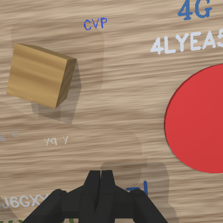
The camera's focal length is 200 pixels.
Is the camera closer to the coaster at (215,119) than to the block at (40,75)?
no
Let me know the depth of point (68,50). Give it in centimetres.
About 14.2 centimetres.
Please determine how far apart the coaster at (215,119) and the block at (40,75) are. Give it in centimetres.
Best guess: 12.8 centimetres.
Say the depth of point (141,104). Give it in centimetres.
15.2 centimetres or so.
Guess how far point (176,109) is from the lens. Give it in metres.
Around 0.149 metres.
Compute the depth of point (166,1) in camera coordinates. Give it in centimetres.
13.3 centimetres or so.
